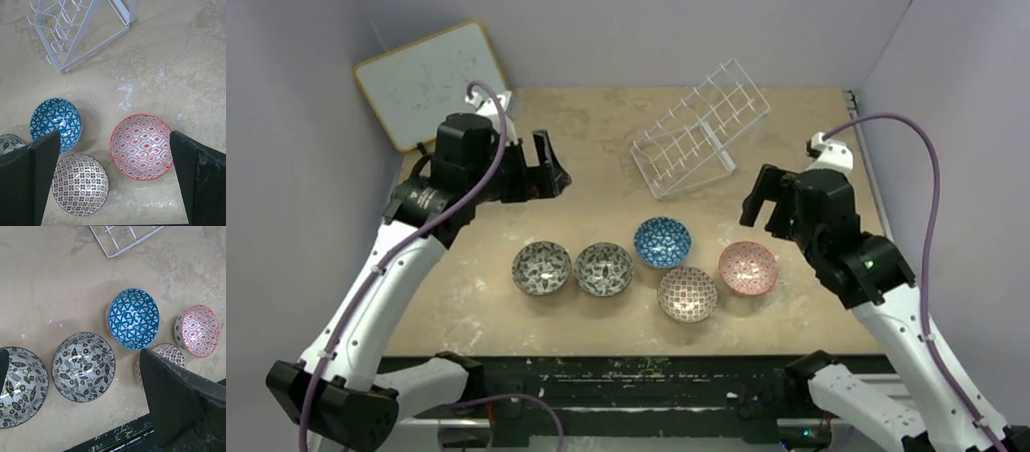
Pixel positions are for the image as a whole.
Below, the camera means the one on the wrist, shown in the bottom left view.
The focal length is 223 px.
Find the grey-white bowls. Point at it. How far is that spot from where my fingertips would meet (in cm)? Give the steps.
Where the fingertips would meet: pixel (73, 354), depth ≈ 14.8 cm
Grey-white bowls: pixel (83, 366), depth ≈ 42.2 cm
Forward = object depth − fingertip depth = 42.2 − 14.8 = 27.4 cm
Right of the fingertips ≈ 0.4 cm
Down from the fingertips ≈ 6.9 cm
Distance = √(forward² + right² + down²) = √(27.4² + 0.4² + 6.9²) = 28.3 cm
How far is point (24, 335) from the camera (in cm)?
39.2
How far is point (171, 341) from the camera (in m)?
0.53
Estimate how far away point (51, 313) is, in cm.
41.4
